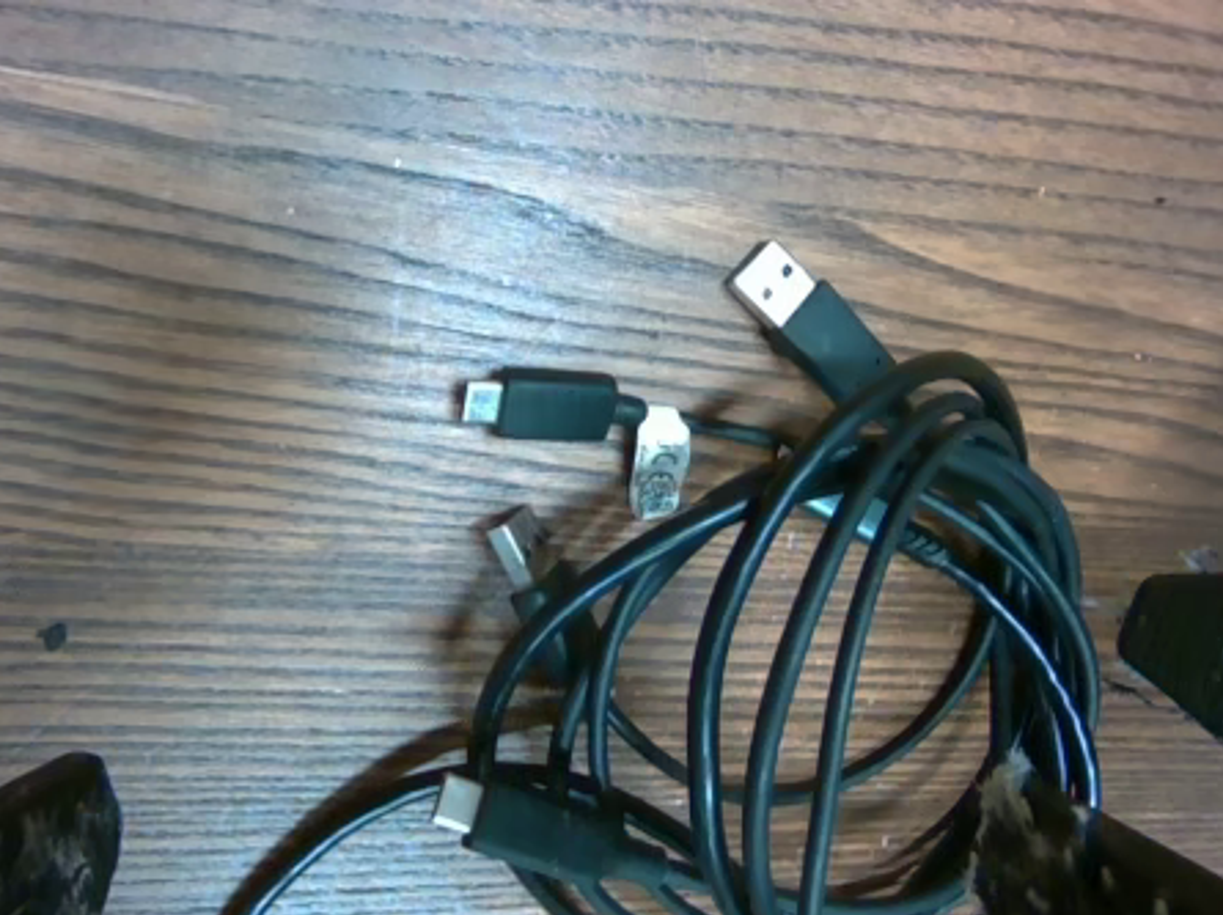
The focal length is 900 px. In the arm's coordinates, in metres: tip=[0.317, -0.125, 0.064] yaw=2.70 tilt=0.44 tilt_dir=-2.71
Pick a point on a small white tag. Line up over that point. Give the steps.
Small white tag: pixel (660, 457)
Going straight down, the gripper lands at: (439, 629)
Offset right in the image ≈ 0.040 m
Offset up in the image ≈ 0.032 m
Image right, in the arm's axes = (cos(yaw), sin(yaw)) = (cos(2.70), sin(2.70)) = (-0.904, 0.427)
Image up, in the arm's axes = (-sin(yaw), cos(yaw)) = (-0.427, -0.904)
Move = offset right · image right + offset up · image up = 0.040 · (-0.904, 0.427) + 0.032 · (-0.427, -0.904) = (-0.050, -0.012) m
Goal = tip + move = (0.317, -0.125) + (-0.050, -0.012) = (0.267, -0.137) m
Distance to move = √((-0.050)² + (-0.012)²) = 0.051 m
Already lined up (within 0.02 m)? 0.051 ≥ 0.02, so no
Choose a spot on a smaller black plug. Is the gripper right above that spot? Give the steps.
Smaller black plug: pixel (537, 408)
Going straight down, the gripper lands at: (439, 629)
Offset right in the image ≈ 0.016 m
Offset up in the image ≈ 0.041 m
Image right, in the arm's axes = (cos(yaw), sin(yaw)) = (cos(2.70), sin(2.70)) = (-0.904, 0.427)
Image up, in the arm's axes = (-sin(yaw), cos(yaw)) = (-0.427, -0.904)
Move = offset right · image right + offset up · image up = 0.016 · (-0.904, 0.427) + 0.041 · (-0.427, -0.904) = (-0.032, -0.030) m
Goal = tip + move = (0.317, -0.125) + (-0.032, -0.030) = (0.285, -0.155) m
Distance to move = √((-0.032)² + (-0.030)²) = 0.044 m
Lined up (within 0.02 m)? 0.044 ≥ 0.02, so no
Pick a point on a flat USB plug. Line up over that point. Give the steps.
Flat USB plug: pixel (806, 303)
Going straight down, the gripper lands at: (439, 629)
Offset right in the image ≈ 0.068 m
Offset up in the image ≈ 0.061 m
Image right, in the arm's axes = (cos(yaw), sin(yaw)) = (cos(2.70), sin(2.70)) = (-0.904, 0.427)
Image up, in the arm's axes = (-sin(yaw), cos(yaw)) = (-0.427, -0.904)
Move = offset right · image right + offset up · image up = 0.068 · (-0.904, 0.427) + 0.061 · (-0.427, -0.904) = (-0.088, -0.026) m
Goal = tip + move = (0.317, -0.125) + (-0.088, -0.026) = (0.229, -0.151) m
Distance to move = √((-0.088)² + (-0.026)²) = 0.092 m
Already lined up (within 0.02 m)? 0.092 ≥ 0.02, so no
